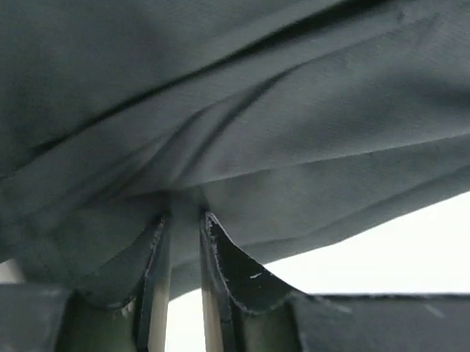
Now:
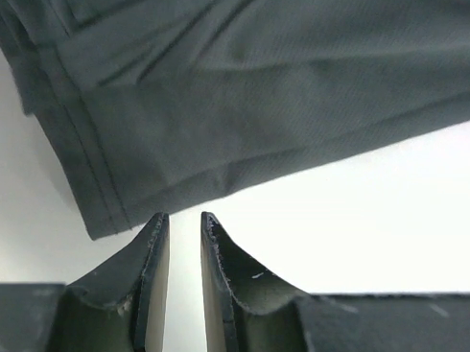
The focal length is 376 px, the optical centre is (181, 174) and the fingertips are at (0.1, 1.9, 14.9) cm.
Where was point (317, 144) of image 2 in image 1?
[303, 234]
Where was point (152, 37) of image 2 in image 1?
[127, 159]
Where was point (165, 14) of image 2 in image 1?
[141, 133]
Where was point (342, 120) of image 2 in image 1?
[330, 210]
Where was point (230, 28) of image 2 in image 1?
[217, 142]
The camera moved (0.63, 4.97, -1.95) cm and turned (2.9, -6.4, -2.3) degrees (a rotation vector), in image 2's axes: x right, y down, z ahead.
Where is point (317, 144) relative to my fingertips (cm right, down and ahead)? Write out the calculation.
Match in image 1: (303, 234)
Lens distortion: small
Without the rotation = (303, 234) rotated by (-2.9, 6.4, 2.3) degrees = (350, 263)
Disparity in y = 263 - 144 = 119 px
Pixels from centre = 263 - 174 = 89 px
Depth = (focal length * move down - pixels from centre * move ahead) / disparity = (376 * 4.97 - 89 * (-1.95)) / 119 = (1868.72 - (-173.55)) / 119 = 2042.27 / 119 = 17.2 cm
Right of the camera = (x - centre x) * depth / focal length = (317 - 181) * 17.2 / 376 = 6.2 cm
Down from the camera = (y - centre y) * depth / focal length = (144 - 174) * 17.2 / 376 = -1.4 cm
From the fingertips = (right, down, depth) - fingertips = (6.2, -1.4, 17.2) - (0.1, 1.9, 14.9) = (6.1, -3.3, 2.3) cm
Is that point where the fingertips would close? no
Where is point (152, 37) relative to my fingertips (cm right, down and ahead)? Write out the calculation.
Match in image 1: (127, 159)
Lens distortion: small
Without the rotation = (127, 159) rotated by (-2.9, 6.4, 2.3) degrees = (170, 177)
Disparity in y = 177 - 37 = 140 px
Pixels from centre = 177 - 174 = 3 px
Depth = (focal length * move down - pixels from centre * move ahead) / disparity = (376 * 4.97 - 3 * (-1.95)) / 140 = (1868.72 - (-5.85)) / 140 = 1874.57 / 140 = 13.4 cm
Right of the camera = (x - centre x) * depth / focal length = (152 - 181) * 13.4 / 376 = -1.0 cm
Down from the camera = (y - centre y) * depth / focal length = (37 - 174) * 13.4 / 376 = -4.9 cm
From the fingertips = (right, down, depth) - fingertips = (-1.0, -4.9, 13.4) - (0.1, 1.9, 14.9) = (-1.1, -6.8, -1.5) cm
Is that point where the fingertips would close? no
